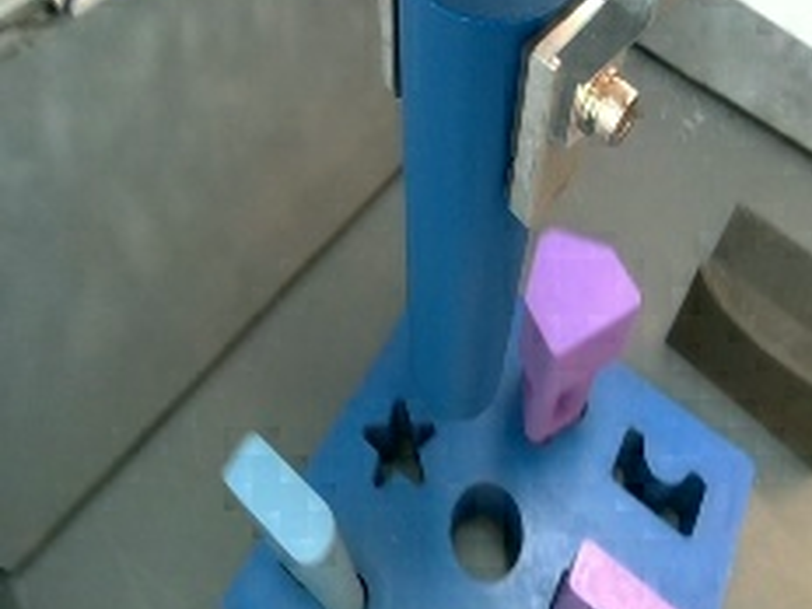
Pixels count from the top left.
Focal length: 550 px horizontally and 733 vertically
To grasp the purple peg, the gripper must open about 5.0 centimeters.
Taking its longest dimension, the purple peg measures about 10.2 centimeters.
